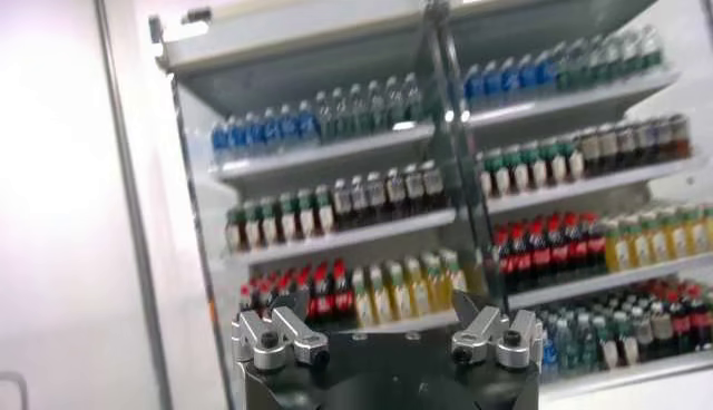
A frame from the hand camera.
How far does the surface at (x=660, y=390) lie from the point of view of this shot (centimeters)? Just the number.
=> 51.8
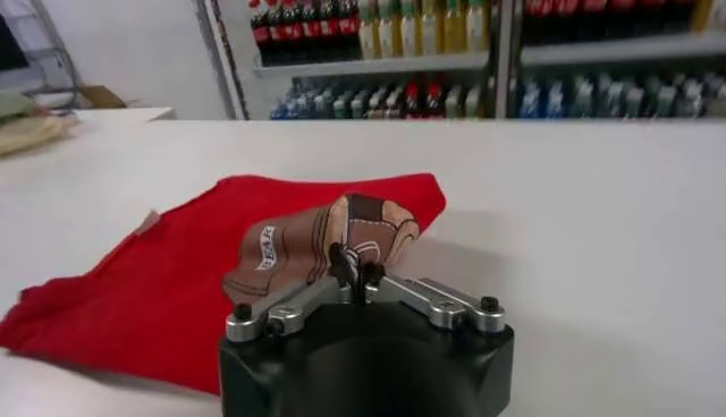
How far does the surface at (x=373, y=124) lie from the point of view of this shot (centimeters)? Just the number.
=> 57.2
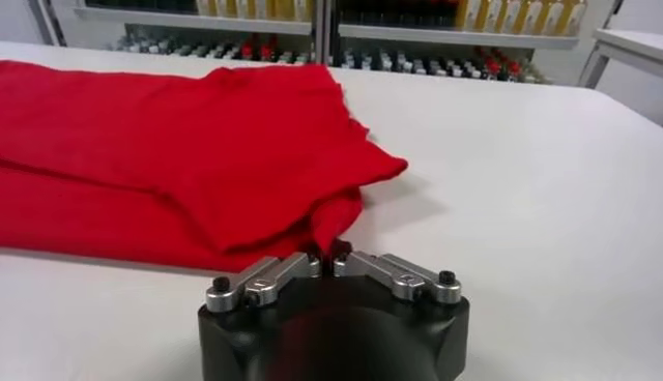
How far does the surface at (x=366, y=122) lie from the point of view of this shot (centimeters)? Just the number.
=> 41.2
